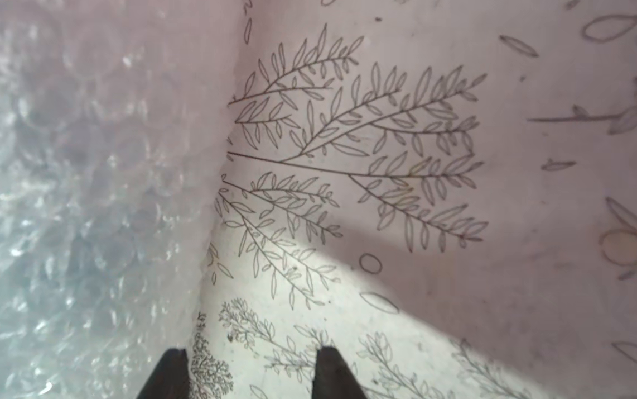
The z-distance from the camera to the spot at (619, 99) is 9.1 centimeters.
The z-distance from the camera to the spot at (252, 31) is 11.2 centimeters.
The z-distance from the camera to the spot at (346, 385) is 8.6 centimeters.
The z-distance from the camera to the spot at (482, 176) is 10.3 centimeters.
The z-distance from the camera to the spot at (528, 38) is 9.2 centimeters.
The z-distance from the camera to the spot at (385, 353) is 12.5 centimeters.
